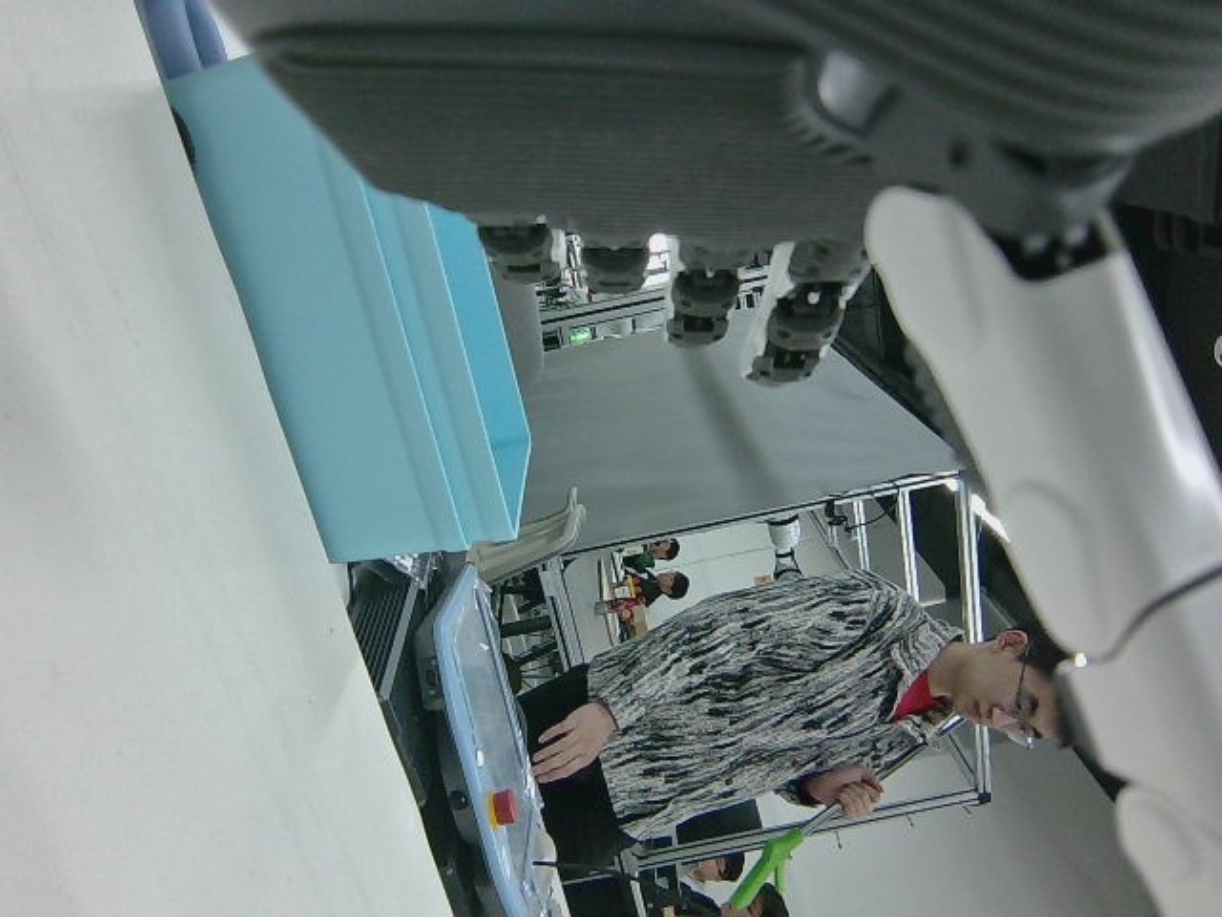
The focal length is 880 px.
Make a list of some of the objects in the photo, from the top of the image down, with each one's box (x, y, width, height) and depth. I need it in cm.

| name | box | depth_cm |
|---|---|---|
| light blue plastic bin | [166, 59, 363, 503] | 50.2 |
| red emergency stop button | [489, 789, 30, 36] | 77.4 |

